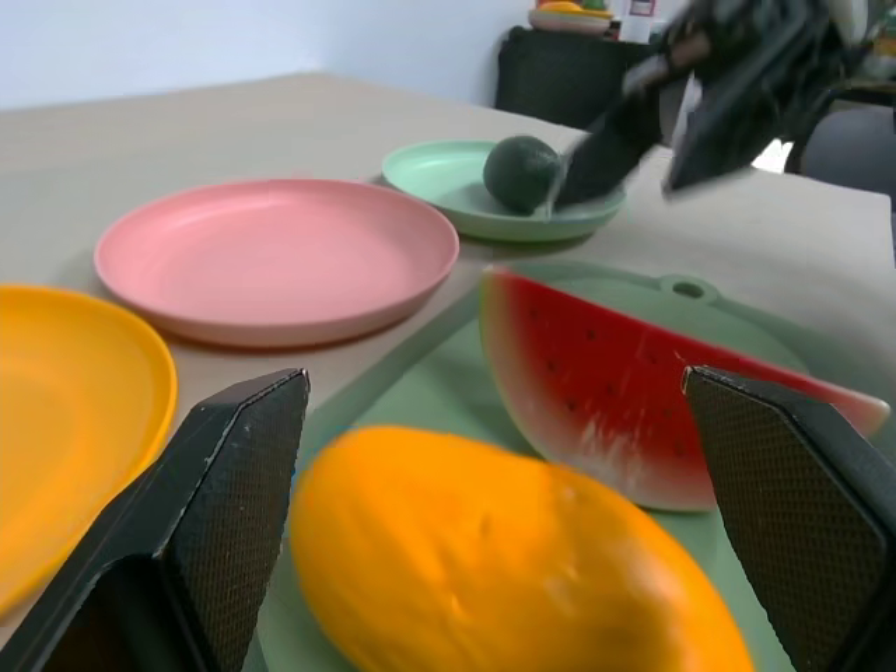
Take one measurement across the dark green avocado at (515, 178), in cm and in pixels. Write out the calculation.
Physical span ≈ 5.2 cm
Edges: (503, 205), (536, 138)
Apparent span = √((536 - 503)² + (205 - 138)²) = 75 px
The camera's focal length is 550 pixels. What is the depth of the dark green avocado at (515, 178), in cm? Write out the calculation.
Depth = focal length × physical span / apparent span = 550 × 5.2 / 75 = 38.1 cm
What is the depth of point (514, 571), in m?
0.104
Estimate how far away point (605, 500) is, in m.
0.118
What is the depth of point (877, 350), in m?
0.291
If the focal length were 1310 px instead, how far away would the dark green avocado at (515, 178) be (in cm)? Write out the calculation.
Depth = focal length × physical span / apparent span = 1310 × 5.2 / 75 = 90.8 cm
